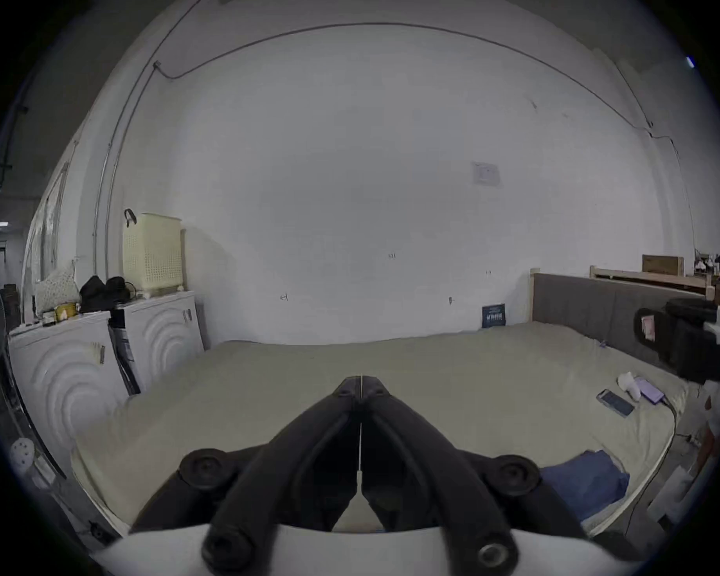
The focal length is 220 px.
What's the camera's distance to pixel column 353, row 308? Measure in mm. 1254 mm
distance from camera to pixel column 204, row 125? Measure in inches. 44.0 in
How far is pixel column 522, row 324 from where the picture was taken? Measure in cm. 111.0 cm
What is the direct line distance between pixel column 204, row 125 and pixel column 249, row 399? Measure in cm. 187.6 cm
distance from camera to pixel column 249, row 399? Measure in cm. 62.8 cm
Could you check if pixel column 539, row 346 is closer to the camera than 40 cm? no
